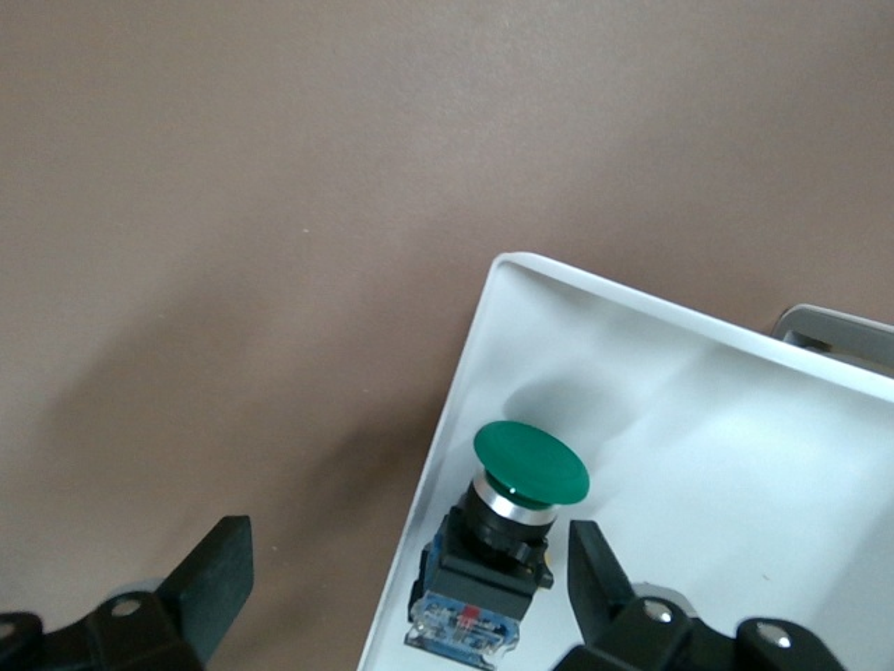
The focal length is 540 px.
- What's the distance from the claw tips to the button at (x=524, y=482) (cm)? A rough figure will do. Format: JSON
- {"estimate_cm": 4}
